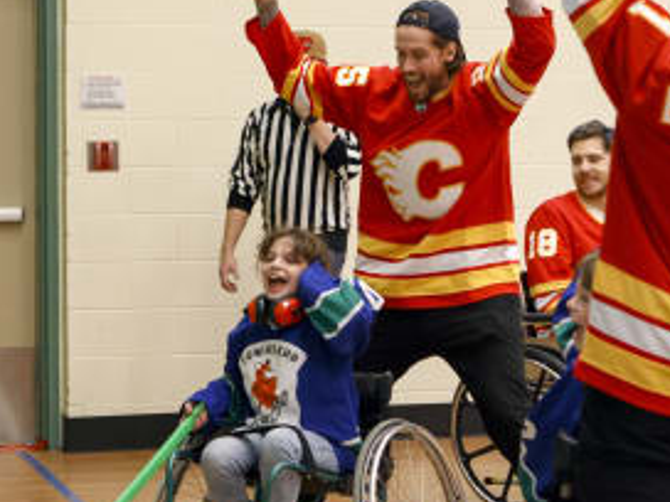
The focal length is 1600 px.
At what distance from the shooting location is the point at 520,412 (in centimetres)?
376

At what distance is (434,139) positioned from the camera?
3693 mm

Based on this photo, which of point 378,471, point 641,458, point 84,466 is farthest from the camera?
point 84,466

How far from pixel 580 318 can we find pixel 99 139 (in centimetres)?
361

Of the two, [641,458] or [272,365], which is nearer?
[641,458]

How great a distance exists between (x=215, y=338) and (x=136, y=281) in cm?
37

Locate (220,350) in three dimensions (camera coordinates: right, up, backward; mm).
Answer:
(-430, -375, -6067)

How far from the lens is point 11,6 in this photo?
603 centimetres

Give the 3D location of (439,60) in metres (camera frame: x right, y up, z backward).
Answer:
(0.24, 0.44, -3.69)

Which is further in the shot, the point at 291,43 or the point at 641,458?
the point at 291,43

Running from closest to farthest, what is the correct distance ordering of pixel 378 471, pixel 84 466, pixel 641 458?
pixel 641 458, pixel 378 471, pixel 84 466

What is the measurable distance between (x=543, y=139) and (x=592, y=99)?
260 millimetres

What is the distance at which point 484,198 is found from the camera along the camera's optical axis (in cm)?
373

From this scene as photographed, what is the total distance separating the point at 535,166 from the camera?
634 centimetres

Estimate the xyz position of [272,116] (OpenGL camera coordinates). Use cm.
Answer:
(-21, 46, -546)

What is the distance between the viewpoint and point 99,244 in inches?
236

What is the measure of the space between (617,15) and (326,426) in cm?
176

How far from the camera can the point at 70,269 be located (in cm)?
596

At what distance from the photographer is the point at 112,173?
5.98 m

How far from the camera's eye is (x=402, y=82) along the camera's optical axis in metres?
3.77

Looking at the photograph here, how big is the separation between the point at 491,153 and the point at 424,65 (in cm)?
26

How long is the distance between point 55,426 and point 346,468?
8.99ft

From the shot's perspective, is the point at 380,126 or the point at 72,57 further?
the point at 72,57
